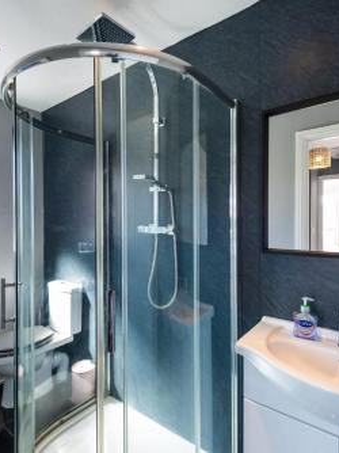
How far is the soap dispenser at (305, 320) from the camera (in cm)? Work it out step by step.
Endpoints: (304, 296), (306, 339)
True size ≈ 17.3 cm
Size in the image = √((306 − 304)² + (339 − 296)²) = 43 px
Focal length ≈ 280 px
Depth = focal length × true size / size in the image = 280 × 17.3 / 43 = 112.7 cm
